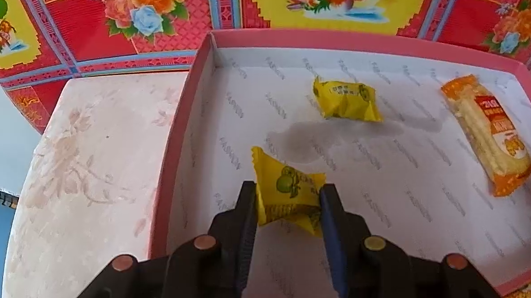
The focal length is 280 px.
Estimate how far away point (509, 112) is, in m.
0.19
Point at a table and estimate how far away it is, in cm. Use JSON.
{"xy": [87, 172], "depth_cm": 13.8}
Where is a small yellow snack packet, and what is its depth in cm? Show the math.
Location: (286, 195)
Edges: (255, 189), (318, 193)
Span in the image = sqrt((318 - 255)^2 + (193 - 189)^2) = 63 px
Real span: about 2.6 cm
Distance = focal length * real span / span in the image = 280 * 2.6 / 63 = 11.6 cm
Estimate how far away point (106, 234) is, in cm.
11.8
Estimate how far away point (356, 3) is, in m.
0.16
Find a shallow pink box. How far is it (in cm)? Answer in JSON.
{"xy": [176, 137], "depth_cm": 12.8}
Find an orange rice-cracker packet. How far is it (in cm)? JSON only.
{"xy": [488, 137], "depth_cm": 14.4}
